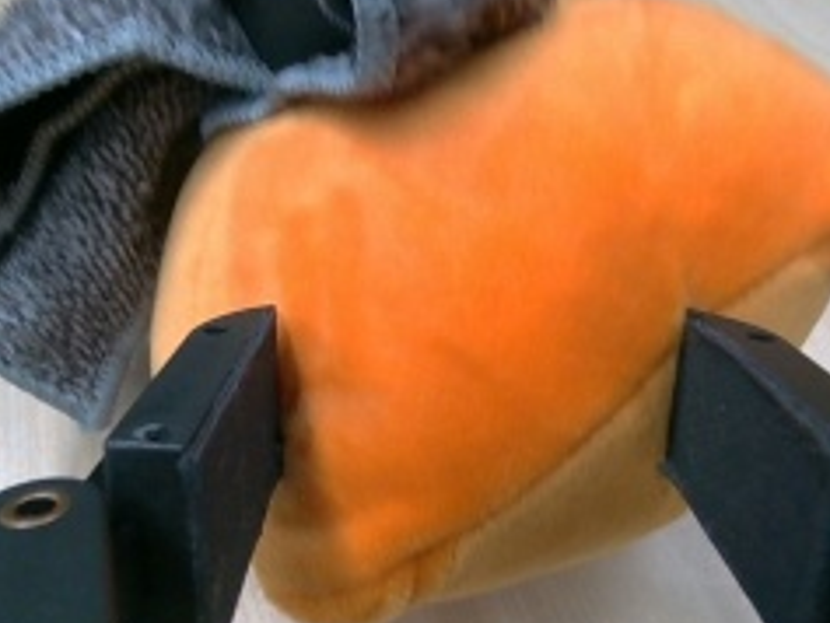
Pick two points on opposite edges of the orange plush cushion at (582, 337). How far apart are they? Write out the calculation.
True span ≈ 7.2 cm
Opposite edges: (465, 69), (662, 521)
Span in pixels = √((662 - 465)² + (521 - 69)²) = 493 px
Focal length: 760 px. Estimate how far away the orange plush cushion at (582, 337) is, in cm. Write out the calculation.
Depth = focal length · true span / span in pixels = 760 · 7.2 / 493 = 11.1 cm
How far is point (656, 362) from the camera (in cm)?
9.6
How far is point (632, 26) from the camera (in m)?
0.107
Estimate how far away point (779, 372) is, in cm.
7.9
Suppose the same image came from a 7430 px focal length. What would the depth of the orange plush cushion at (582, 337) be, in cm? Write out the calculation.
Depth = focal length · true span / span in pixels = 7430 · 7.2 / 493 = 108.5 cm
